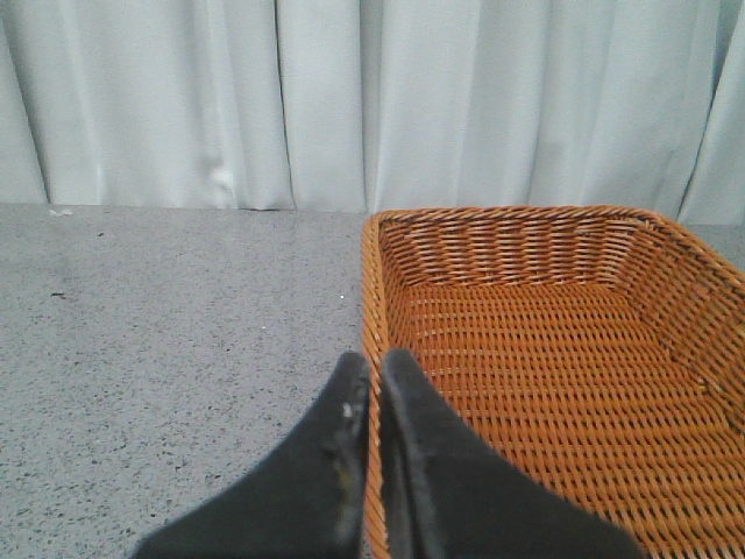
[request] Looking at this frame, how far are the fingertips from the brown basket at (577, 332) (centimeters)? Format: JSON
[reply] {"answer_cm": 32.1}
